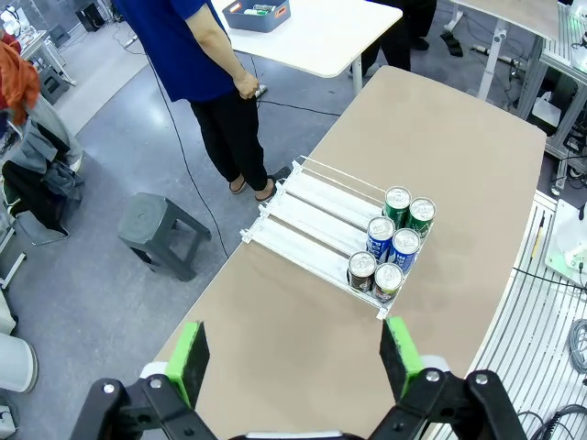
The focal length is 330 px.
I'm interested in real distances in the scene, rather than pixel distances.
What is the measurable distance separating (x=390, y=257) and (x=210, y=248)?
1367 millimetres

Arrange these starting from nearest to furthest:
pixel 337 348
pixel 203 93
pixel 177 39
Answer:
1. pixel 337 348
2. pixel 177 39
3. pixel 203 93

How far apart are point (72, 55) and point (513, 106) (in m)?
5.516

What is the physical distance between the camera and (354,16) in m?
1.212

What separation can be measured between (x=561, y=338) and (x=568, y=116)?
54.16 inches

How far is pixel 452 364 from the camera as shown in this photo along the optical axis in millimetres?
584

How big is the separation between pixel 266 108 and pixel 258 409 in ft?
6.836

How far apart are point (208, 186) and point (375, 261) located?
64.52 inches

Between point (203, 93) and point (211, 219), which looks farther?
point (211, 219)

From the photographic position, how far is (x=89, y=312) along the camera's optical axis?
5.691 feet

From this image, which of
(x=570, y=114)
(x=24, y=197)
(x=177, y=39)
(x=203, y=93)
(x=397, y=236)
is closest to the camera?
(x=397, y=236)

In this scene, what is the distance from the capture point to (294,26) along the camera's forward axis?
123.2 cm

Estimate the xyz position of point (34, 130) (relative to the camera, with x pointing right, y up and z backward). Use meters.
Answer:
(-1.665, 0.583, -1.579)

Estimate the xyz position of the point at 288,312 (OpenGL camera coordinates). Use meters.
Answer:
(-0.014, -0.196, -0.699)

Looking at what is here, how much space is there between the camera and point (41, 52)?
10.241 ft

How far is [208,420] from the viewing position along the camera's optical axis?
0.611 metres

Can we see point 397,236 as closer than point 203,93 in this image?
Yes

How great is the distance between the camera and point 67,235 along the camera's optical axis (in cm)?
201.1

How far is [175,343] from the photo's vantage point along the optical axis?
27.44 inches

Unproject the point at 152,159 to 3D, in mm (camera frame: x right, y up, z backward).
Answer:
(-1045, 455, -2244)

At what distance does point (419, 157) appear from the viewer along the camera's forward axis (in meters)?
0.821

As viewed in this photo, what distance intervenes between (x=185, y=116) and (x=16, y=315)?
6.764ft

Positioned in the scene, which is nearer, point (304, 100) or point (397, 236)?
point (397, 236)
